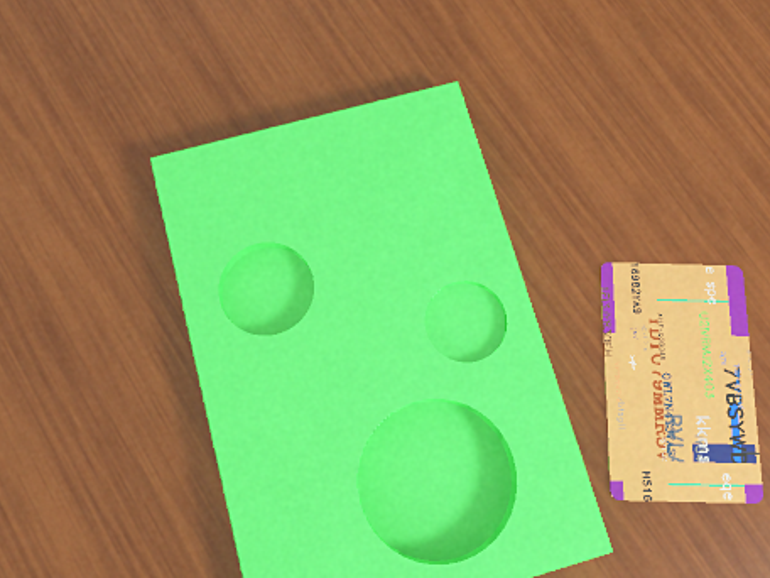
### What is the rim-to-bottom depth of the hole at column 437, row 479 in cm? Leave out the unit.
1.2

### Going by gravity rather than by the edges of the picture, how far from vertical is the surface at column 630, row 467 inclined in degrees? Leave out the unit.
90

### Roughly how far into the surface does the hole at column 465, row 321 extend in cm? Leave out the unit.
0.4

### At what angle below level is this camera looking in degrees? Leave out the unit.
78

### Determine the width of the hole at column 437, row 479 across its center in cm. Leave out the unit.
5.4

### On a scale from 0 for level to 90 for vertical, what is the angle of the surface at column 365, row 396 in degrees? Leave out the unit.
0

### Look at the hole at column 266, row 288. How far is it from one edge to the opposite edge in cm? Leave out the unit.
3.4

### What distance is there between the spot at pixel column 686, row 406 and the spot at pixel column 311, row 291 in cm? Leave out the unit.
14.2

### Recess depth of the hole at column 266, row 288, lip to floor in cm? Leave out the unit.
0.7

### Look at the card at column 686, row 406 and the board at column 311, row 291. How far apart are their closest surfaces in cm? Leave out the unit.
0.9

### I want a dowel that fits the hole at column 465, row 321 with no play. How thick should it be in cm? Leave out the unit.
2.9

